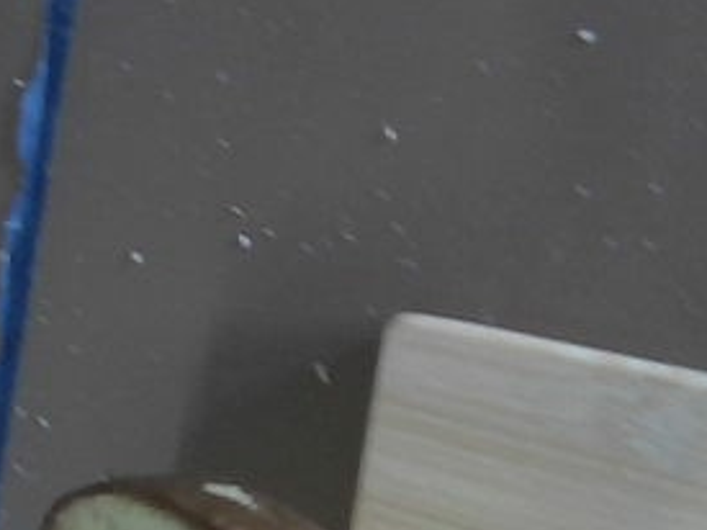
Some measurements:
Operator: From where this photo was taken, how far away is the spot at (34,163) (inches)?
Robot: 11.7 inches or so.
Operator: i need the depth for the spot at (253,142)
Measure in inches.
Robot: Its depth is about 10.5 inches.
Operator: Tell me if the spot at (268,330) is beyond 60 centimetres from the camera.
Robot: no
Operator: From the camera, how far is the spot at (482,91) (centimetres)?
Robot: Close to 24.2 centimetres.
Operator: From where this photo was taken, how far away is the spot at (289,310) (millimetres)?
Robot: Depth: 260 millimetres.
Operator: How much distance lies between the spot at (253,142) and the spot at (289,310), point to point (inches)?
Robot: I'd say 1.5 inches.
